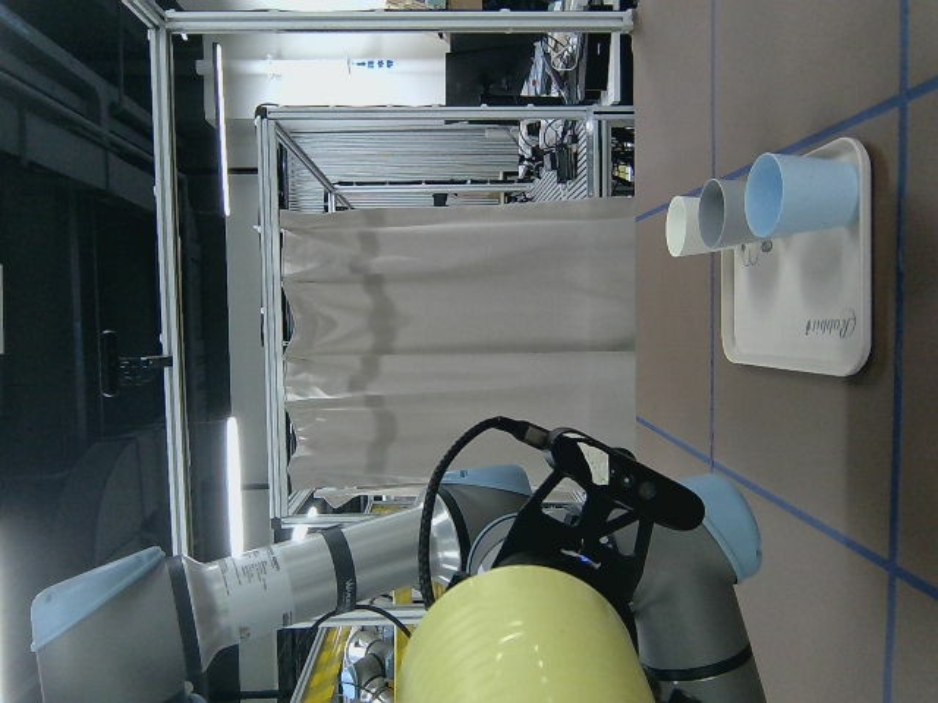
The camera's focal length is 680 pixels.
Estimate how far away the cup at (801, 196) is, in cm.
58.9
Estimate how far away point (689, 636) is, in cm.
42.3
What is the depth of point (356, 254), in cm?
192.3
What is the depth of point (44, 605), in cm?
58.2
